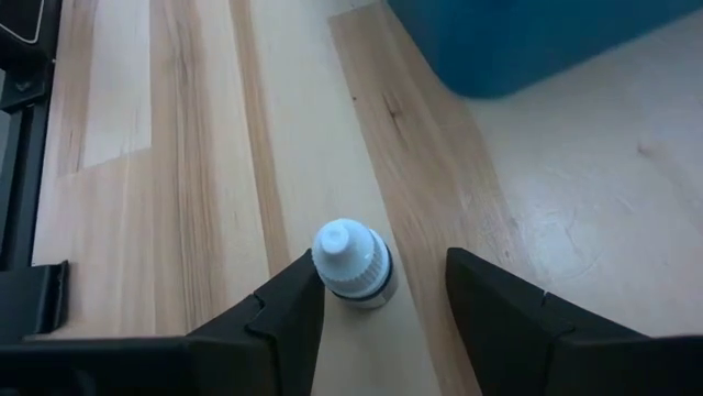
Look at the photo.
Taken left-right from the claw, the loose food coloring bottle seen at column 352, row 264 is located 1 centimeter to the left.
